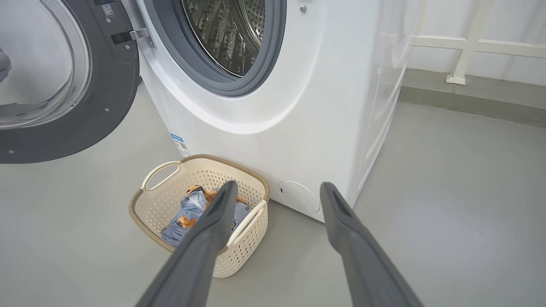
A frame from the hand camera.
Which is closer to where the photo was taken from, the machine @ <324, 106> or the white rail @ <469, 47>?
machine
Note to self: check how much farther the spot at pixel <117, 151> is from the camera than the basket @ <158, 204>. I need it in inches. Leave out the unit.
13.6
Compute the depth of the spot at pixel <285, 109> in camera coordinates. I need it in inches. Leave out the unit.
13.8
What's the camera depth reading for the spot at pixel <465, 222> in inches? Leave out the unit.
17.3
